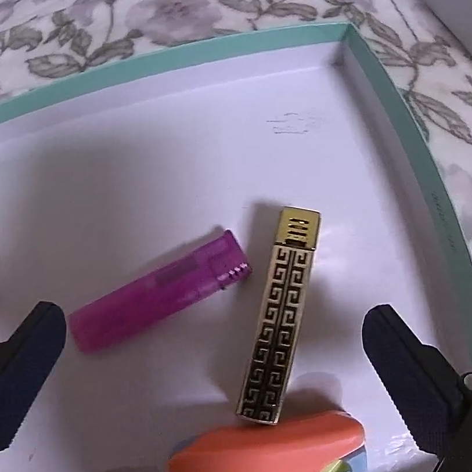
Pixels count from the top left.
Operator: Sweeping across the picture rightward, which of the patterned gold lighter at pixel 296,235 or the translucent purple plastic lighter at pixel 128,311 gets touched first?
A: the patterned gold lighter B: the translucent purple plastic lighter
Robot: B
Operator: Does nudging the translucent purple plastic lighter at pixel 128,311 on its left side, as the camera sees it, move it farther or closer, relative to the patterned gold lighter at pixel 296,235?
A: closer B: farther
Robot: A
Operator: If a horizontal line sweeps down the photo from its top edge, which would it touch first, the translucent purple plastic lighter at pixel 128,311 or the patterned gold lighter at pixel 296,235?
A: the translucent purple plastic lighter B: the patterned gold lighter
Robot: B
